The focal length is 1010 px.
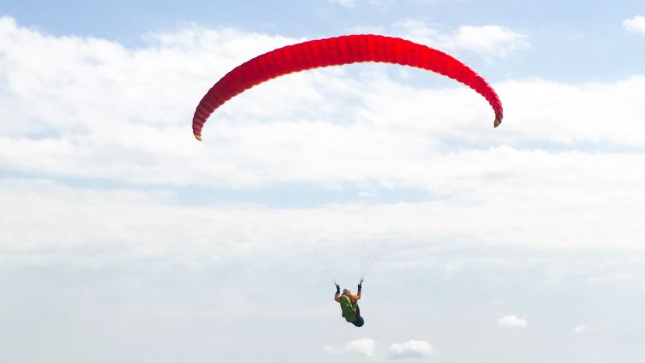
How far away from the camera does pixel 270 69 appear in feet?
131

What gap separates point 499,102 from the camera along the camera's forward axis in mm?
39781

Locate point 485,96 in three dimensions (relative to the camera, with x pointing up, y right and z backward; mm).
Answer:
(3368, 6488, -39969)

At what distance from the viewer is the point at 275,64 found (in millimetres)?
39625

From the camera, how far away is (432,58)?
129ft

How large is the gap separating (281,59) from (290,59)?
0.35 m

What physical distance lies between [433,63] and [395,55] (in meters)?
1.57

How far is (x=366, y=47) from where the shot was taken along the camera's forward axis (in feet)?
128

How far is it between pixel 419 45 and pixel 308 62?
172 inches

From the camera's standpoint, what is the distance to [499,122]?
39562 millimetres

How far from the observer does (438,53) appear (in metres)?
39.3

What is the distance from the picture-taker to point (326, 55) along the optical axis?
3909 centimetres

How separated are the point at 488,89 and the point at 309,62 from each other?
711 centimetres

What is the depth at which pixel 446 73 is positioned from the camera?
4003 cm

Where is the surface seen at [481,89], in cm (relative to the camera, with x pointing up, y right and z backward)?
(365, 630, -3997)

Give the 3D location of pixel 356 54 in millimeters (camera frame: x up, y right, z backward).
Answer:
(4930, 1335, -39062)
